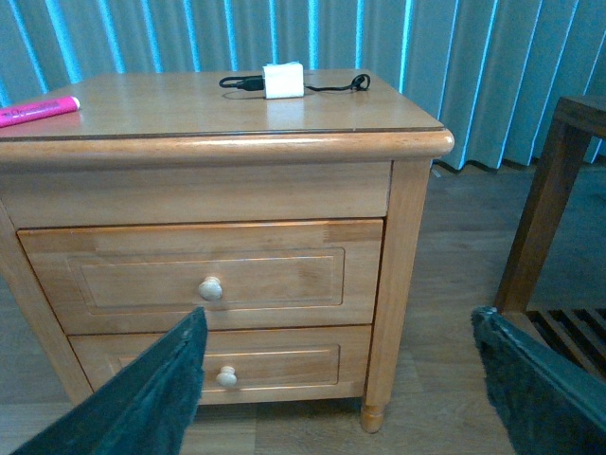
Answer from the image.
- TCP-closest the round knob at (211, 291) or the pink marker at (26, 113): the round knob
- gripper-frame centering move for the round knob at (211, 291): left 106 mm; down 184 mm
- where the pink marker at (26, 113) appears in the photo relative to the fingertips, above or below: above
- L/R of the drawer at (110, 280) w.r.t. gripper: left
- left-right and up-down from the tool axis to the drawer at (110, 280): left 220 mm; down 181 mm
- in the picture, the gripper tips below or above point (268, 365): above
